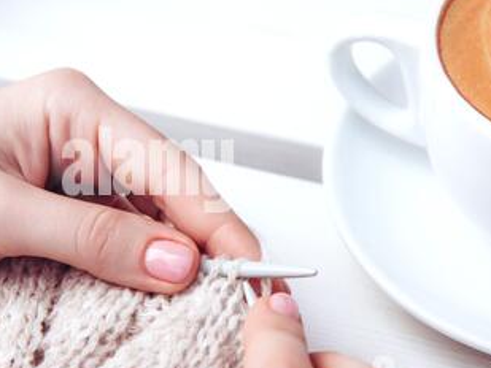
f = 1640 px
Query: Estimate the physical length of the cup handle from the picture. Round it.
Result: 4 cm
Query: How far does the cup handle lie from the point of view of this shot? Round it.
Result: 54 cm
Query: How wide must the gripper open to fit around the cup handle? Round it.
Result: 3 cm
